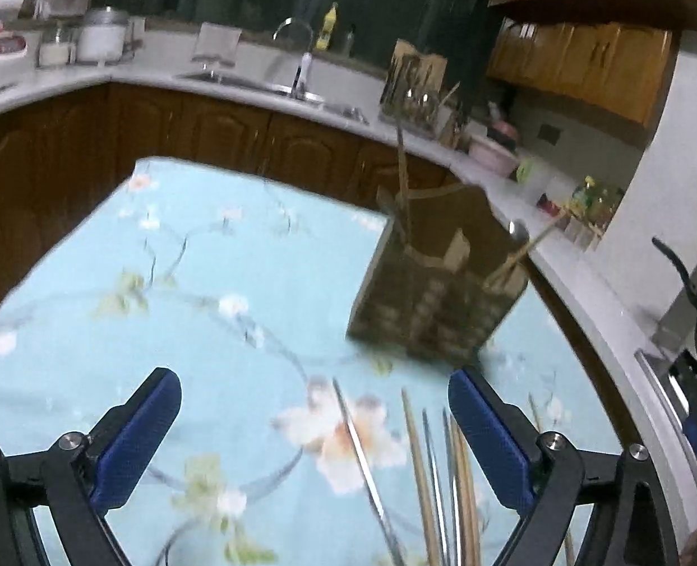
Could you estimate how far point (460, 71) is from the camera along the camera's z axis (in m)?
1.634

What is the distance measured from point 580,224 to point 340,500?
1.149m

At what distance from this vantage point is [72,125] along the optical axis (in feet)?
2.789

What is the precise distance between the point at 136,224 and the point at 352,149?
101.3 cm

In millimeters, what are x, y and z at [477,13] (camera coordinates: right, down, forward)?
(799, -1526, 1445)

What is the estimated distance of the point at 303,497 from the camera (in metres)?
0.208

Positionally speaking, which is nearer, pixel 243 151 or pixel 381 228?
pixel 381 228

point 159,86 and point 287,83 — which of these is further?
point 287,83

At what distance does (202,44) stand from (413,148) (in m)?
1.196

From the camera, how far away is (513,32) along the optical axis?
131.2cm

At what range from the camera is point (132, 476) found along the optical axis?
2.58 inches

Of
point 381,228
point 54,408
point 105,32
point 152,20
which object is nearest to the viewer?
point 54,408

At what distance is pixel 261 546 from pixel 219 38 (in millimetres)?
1904

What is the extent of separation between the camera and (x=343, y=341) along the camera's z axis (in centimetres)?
35.2

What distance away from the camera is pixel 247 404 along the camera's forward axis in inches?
9.92

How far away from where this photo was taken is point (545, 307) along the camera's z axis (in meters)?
0.616

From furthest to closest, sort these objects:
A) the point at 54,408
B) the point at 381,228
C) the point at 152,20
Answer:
the point at 152,20 > the point at 381,228 > the point at 54,408

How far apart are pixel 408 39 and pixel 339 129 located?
0.912m

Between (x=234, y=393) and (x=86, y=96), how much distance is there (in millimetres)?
1305

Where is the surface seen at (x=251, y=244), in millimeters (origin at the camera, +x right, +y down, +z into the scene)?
(-123, -49, 428)

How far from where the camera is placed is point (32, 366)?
0.181 meters

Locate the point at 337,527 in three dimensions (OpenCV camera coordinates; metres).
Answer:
(-0.003, 0.170, 0.198)
